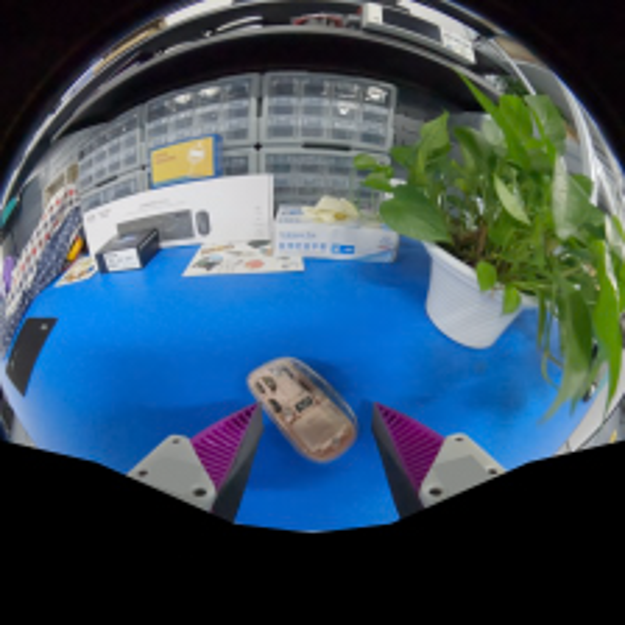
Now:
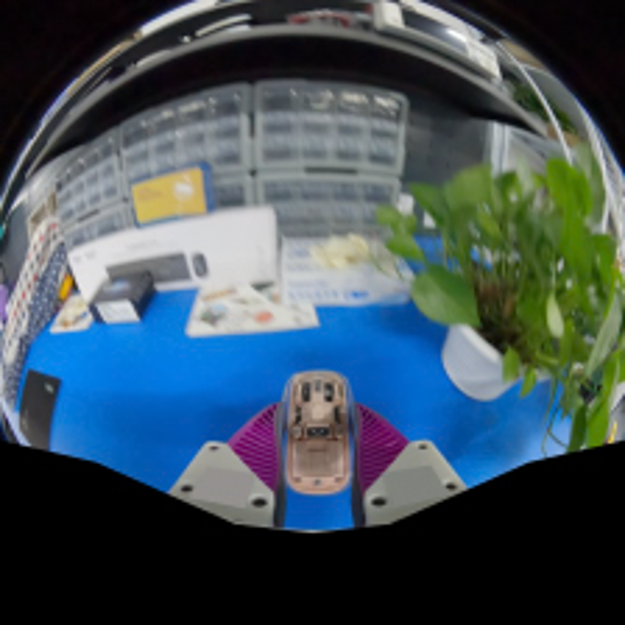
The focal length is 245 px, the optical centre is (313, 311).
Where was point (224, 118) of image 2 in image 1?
[236, 101]
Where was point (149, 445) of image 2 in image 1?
[124, 360]
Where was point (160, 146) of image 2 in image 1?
[179, 122]
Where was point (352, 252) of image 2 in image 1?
[341, 210]
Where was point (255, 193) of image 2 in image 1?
[258, 164]
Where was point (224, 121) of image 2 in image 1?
[236, 103]
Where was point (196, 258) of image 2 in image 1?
[200, 215]
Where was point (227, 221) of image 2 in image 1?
[231, 183]
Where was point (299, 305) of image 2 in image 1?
[289, 256]
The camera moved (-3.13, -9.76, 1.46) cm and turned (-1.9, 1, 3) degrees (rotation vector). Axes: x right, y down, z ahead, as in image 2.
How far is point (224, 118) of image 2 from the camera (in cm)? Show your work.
Match in image 1: (236, 101)
Lens distortion: too large to triangulate
Depth by eye ≈ 29.9 cm
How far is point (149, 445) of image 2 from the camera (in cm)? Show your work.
Match in image 1: (124, 360)
Lens distortion: too large to triangulate
Depth by eye ≈ 21.0 cm
